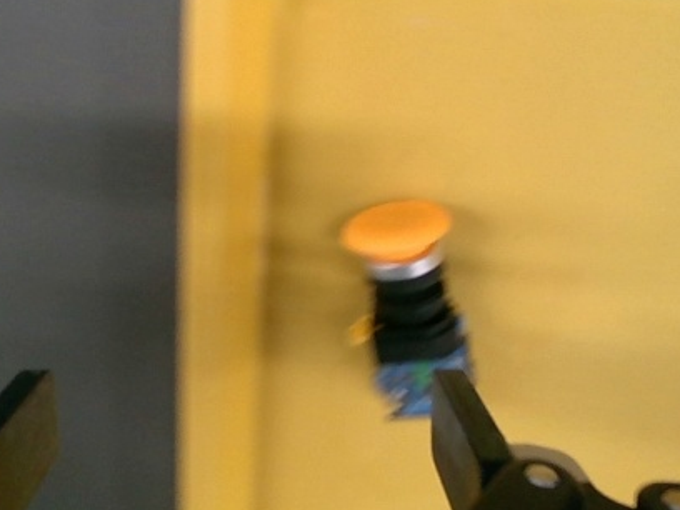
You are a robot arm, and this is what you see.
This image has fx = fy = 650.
### Seen from the wrist camera, is moving the yellow button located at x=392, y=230 toward the yellow tray located at x=574, y=75 a move to the right or to the left?
A. left
B. right
B

### Starting at the yellow tray located at x=574, y=75 in the picture, would you move down or up to reach the yellow button?
A. down
B. up
A

### Robot gripper fingers open to 1.5 cm: is the yellow button too wide to fit between them?
A. Yes
B. No
A

